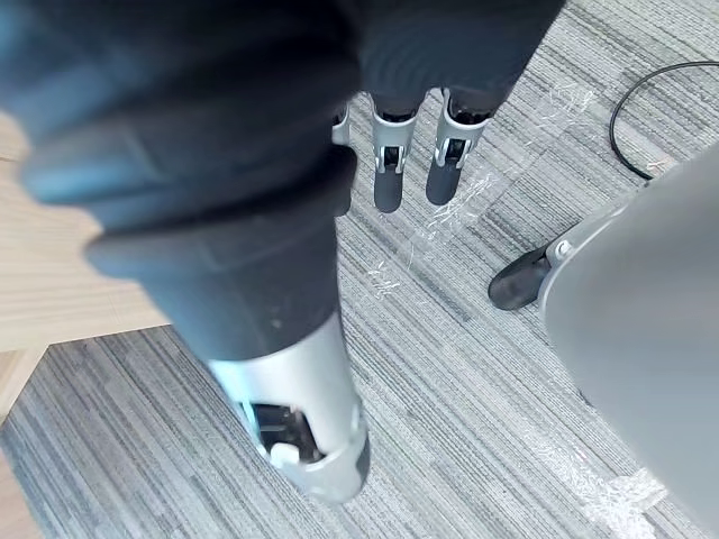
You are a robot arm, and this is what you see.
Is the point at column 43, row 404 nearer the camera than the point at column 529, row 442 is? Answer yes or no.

No

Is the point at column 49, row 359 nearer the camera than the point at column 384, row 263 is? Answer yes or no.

No

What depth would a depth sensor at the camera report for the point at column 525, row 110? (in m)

In camera coordinates, the point at column 525, row 110 has a depth of 0.542 m.

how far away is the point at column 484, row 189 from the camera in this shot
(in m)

Measured from the camera, the point at column 484, row 189 is 0.563 m away.

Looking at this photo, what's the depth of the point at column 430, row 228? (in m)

The estimated depth of the point at column 430, row 228 from the camera is 0.593 m.

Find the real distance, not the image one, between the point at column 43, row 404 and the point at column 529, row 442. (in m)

Between the point at column 43, row 404 and the point at column 529, row 442, the distance is 1.301 m.

